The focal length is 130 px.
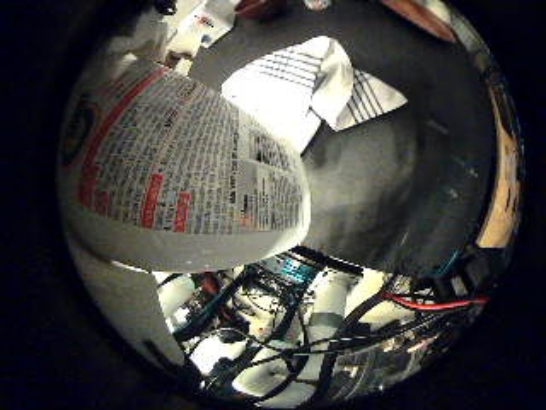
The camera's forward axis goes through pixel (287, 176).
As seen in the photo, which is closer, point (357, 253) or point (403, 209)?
point (403, 209)

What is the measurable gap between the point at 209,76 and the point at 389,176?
59.9cm

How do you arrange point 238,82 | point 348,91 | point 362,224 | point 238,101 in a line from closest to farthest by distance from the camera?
point 348,91, point 362,224, point 238,82, point 238,101

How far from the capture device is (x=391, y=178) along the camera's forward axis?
187 millimetres

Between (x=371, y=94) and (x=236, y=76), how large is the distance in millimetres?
271

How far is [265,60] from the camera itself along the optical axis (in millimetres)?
167

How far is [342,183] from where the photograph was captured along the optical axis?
0.221 meters

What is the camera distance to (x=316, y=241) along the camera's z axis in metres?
0.248

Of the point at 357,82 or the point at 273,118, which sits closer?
the point at 357,82

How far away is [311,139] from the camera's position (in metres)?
0.234

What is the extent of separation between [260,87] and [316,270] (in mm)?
521

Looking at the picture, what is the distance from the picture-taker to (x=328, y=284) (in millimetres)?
313

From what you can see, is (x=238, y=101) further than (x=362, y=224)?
Yes

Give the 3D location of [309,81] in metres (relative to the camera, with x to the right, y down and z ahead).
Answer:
(0.028, -0.138, 0.167)

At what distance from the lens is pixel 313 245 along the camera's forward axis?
0.826 ft

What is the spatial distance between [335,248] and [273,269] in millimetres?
303

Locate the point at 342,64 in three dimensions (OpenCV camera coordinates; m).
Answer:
(0.076, -0.161, 0.145)

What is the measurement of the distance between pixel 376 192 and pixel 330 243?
0.448 feet

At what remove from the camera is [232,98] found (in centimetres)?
26.8

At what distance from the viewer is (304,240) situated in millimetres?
258

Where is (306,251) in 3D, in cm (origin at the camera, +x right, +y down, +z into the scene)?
(5.0, 26.0, 37.9)

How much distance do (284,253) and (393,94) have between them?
502 millimetres

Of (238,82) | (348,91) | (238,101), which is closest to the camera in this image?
(348,91)
